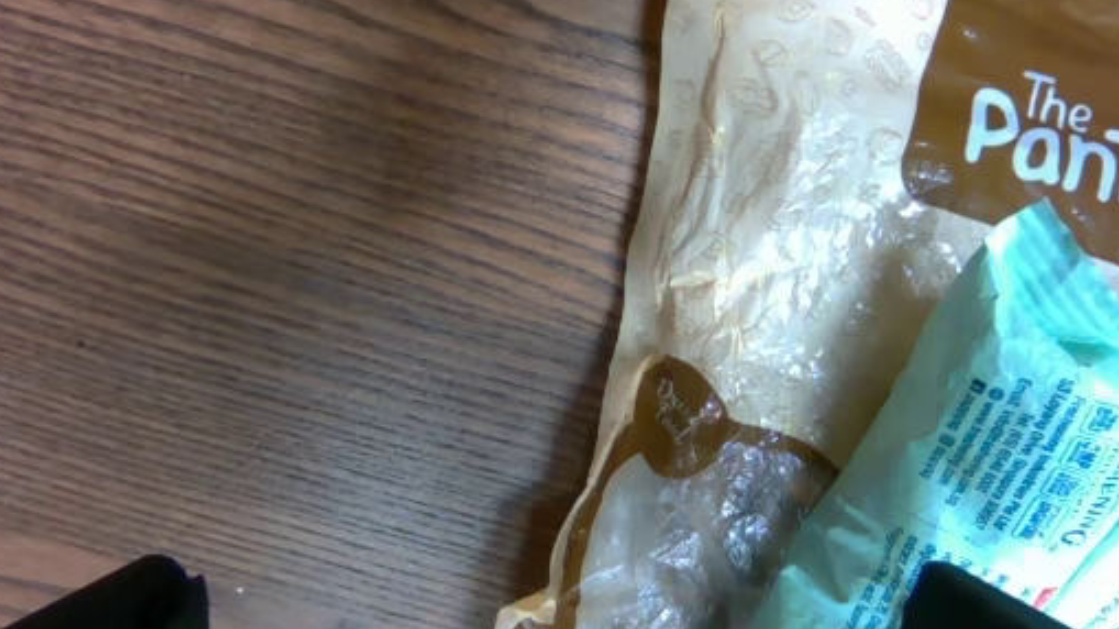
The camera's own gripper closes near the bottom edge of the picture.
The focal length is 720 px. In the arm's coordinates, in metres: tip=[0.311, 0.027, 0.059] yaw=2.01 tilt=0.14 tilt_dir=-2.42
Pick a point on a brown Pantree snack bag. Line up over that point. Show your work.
Brown Pantree snack bag: pixel (906, 91)
Spot straight below the gripper: (542, 401)
Gap right in the image ≈ 0.057 m
Gap up in the image ≈ 0.066 m
Image right, in the arm's axes = (cos(yaw), sin(yaw)) = (cos(2.01), sin(2.01)) = (-0.425, 0.905)
Image up, in the arm's axes = (-sin(yaw), cos(yaw)) = (-0.905, -0.425)
Move = gap right × image right + gap up × image up = 0.057 × (-0.425, 0.905) + 0.066 × (-0.905, -0.425) = (-0.084, 0.024) m
New position = tip + move = (0.311, 0.027) + (-0.084, 0.024) = (0.227, 0.051) m
Distance to move = √((-0.084)² + 0.024²) = 0.087 m
Lined up before moving (within 0.02 m)? 0.087 ≥ 0.02, so no
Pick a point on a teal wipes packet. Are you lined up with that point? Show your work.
Teal wipes packet: pixel (1038, 473)
Spot straight below the gripper: (542, 401)
Gap right in the image ≈ 0.068 m
Gap up in the image ≈ 0.016 m (measured parallel to the ground, though from here the point appears below the landing spot)
Image right, in the arm's axes = (cos(yaw), sin(yaw)) = (cos(2.01), sin(2.01)) = (-0.425, 0.905)
Image up, in the arm's axes = (-sin(yaw), cos(yaw)) = (-0.905, -0.425)
Move = gap right × image right + gap up × image up = 0.068 × (-0.425, 0.905) + 0.016 × (-0.905, -0.425) = (-0.043, 0.055) m
New position = tip + move = (0.311, 0.027) + (-0.043, 0.055) = (0.268, 0.082) m
Distance to move = √((-0.043)² + 0.055²) = 0.070 m
Lined up (within 0.02 m)? 0.070 ≥ 0.02, so no
